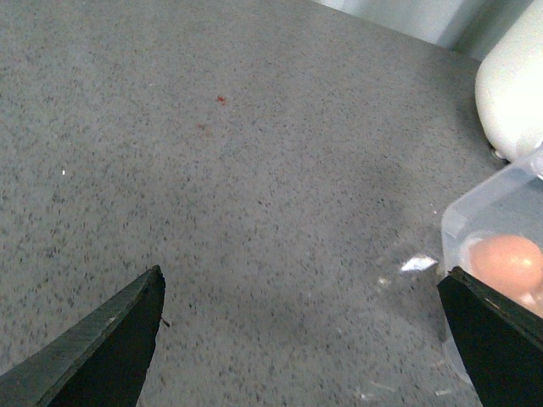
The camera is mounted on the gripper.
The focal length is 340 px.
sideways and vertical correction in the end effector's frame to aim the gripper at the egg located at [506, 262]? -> Right: 13.6cm, then down: 6.2cm
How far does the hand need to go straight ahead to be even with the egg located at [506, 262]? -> 8.5cm
